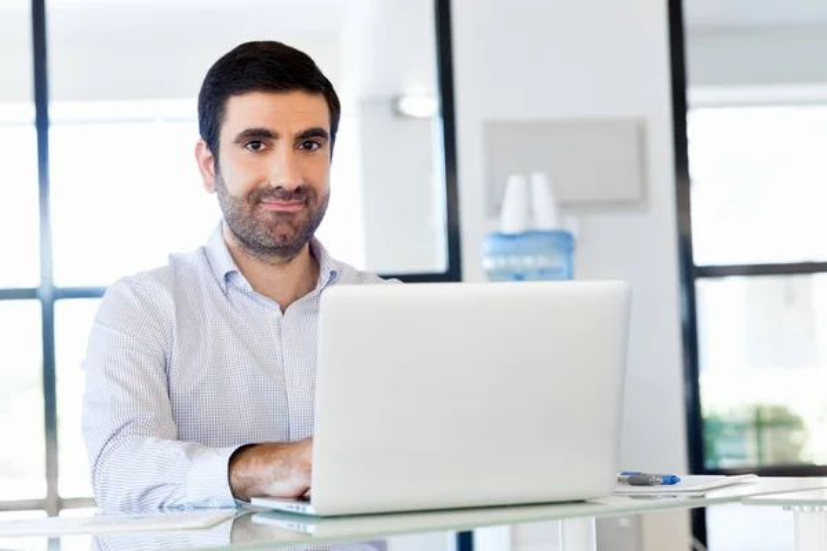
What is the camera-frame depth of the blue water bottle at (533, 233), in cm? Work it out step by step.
Opposite edges: (529, 174), (529, 280)
Physical size parallel to the image plane ≈ 22.0 cm
Apparent size = 280 - 174 = 106 px
Focal length ≈ 2070 px
Depth = focal length × physical size / apparent size = 2070 × 22.0 / 106 = 429.6 cm
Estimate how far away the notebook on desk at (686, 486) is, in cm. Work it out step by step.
Opposite edges: (616, 487), (754, 481)
Physical size parallel to the image plane ≈ 17.1 cm
Apparent size = √((754 - 616)² + (487 - 481)²) = 138 px
Depth = focal length × physical size / apparent size = 2070 × 17.1 / 138 = 256.5 cm
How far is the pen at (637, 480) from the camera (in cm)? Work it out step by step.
Opposite edges: (617, 479), (662, 479)
Physical size parallel to the image plane ≈ 5.6 cm
Apparent size = 662 - 617 = 45 px
Depth = focal length × physical size / apparent size = 2070 × 5.6 / 45 = 257.6 cm
